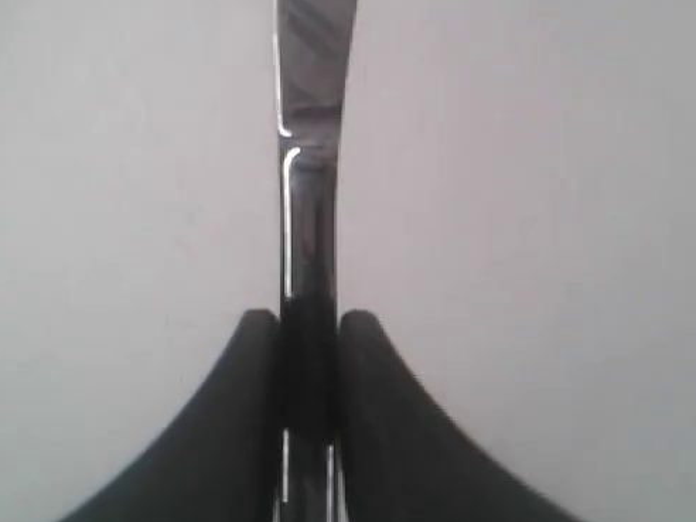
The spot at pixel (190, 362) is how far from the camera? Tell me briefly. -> Close to 241 millimeters.
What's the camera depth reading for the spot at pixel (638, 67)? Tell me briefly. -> Around 235 millimeters.
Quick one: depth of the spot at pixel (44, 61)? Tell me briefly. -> Estimated at 241 millimeters.
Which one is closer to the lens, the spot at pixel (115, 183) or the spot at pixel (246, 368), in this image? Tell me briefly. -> The spot at pixel (246, 368), it seems.
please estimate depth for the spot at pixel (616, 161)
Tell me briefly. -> About 236 millimeters from the camera.
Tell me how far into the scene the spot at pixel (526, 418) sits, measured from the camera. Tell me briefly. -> Roughly 237 millimeters.
